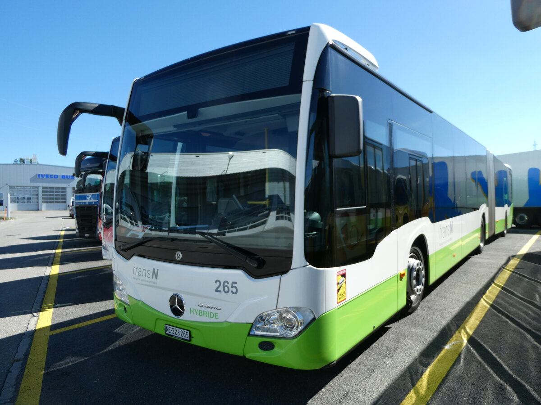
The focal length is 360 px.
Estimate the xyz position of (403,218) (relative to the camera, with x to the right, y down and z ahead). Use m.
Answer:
(1.47, 0.17, 3.95)

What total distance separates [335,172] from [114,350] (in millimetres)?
3046

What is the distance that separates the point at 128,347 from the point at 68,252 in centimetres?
936

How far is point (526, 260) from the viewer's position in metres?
8.24

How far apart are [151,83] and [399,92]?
2.76 metres

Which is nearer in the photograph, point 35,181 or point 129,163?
point 129,163

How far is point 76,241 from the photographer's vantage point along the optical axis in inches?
585

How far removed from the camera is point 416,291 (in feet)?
14.8

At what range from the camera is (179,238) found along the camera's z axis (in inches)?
118

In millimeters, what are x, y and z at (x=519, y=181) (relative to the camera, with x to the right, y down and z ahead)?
(11783, -1015, 16891)

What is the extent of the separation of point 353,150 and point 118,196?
2.45 meters

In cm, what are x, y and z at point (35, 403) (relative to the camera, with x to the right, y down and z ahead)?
(-189, 162, 287)

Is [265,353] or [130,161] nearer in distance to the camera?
[265,353]

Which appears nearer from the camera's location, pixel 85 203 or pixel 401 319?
pixel 401 319

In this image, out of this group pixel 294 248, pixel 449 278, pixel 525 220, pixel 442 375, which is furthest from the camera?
pixel 525 220

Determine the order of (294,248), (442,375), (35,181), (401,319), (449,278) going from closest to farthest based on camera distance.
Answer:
1. (294,248)
2. (442,375)
3. (401,319)
4. (449,278)
5. (35,181)

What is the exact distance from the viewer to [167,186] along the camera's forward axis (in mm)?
3242

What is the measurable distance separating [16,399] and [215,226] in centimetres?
221

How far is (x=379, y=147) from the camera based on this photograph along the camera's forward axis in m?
3.47

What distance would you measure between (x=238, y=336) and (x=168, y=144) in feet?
6.01

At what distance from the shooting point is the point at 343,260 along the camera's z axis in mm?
2686

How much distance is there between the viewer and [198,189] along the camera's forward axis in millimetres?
3035

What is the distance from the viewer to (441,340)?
12.5 ft
